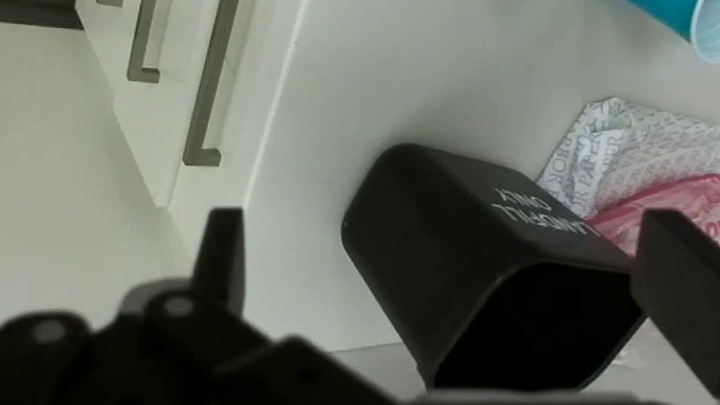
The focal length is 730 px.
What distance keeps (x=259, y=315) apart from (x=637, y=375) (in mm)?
534

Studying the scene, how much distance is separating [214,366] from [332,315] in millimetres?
579

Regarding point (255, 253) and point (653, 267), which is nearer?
point (653, 267)

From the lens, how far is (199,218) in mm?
716

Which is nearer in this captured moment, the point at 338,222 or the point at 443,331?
the point at 443,331

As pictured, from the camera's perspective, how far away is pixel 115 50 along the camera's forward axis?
0.969m

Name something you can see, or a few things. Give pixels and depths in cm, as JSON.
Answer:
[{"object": "black bin", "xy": [455, 232], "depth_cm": 49.1}]

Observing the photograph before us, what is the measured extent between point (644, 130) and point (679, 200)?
85 mm

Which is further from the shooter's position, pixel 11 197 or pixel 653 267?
pixel 11 197

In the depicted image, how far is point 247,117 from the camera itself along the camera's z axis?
54.2cm

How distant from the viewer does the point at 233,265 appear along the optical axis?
0.132 meters

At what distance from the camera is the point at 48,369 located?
0.097m

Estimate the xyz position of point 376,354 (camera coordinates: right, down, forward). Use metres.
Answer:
(0.015, 0.149, 0.730)

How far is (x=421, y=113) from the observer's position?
1.893 ft

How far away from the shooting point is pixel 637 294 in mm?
167

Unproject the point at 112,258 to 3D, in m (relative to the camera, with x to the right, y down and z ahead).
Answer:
(-0.260, 0.059, 0.748)

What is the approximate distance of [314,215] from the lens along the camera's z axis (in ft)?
1.923

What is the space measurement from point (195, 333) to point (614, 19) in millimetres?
591
